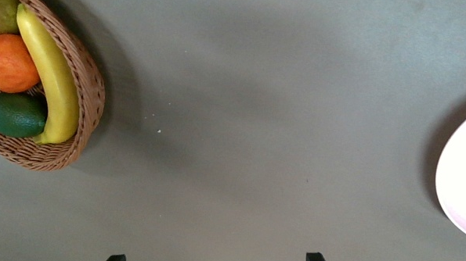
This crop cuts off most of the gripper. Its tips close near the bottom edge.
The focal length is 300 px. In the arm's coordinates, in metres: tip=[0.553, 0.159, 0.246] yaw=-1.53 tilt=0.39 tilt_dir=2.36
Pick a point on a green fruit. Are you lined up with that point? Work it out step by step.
Green fruit: at (16, 114)
Where the gripper would land: (282, 126)
Gap right in the image ≈ -0.352 m
Gap up in the image ≈ 0.013 m
Image right, in the arm's axes = (cos(yaw), sin(yaw)) = (cos(-1.53), sin(-1.53)) = (0.041, -0.999)
Image up, in the arm's axes = (-sin(yaw), cos(yaw)) = (0.999, 0.041)
Move = gap right × image right + gap up × image up = -0.352 × (0.041, -0.999) + 0.013 × (0.999, 0.041) = (-0.001, 0.352) m
Goal = tip + move = (0.553, 0.159) + (-0.001, 0.352) = (0.552, 0.511) m
Length of the move = √((-0.001)² + 0.352²) = 0.352 m
Lined up (within 0.02 m)? 0.352 ≥ 0.02, so no
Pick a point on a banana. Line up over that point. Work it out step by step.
Banana: at (56, 77)
Where the gripper would land: (282, 126)
Gap right in the image ≈ -0.284 m
Gap up in the image ≈ 0.063 m
Image right, in the arm's axes = (cos(yaw), sin(yaw)) = (cos(-1.53), sin(-1.53)) = (0.041, -0.999)
Image up, in the arm's axes = (-sin(yaw), cos(yaw)) = (0.999, 0.041)
Move = gap right × image right + gap up × image up = -0.284 × (0.041, -0.999) + 0.063 × (0.999, 0.041) = (0.051, 0.286) m
Goal = tip + move = (0.553, 0.159) + (0.051, 0.286) = (0.604, 0.445) m
Length of the move = √(0.051² + 0.286²) = 0.291 m
Already lined up (within 0.02 m)? 0.291 ≥ 0.02, so no
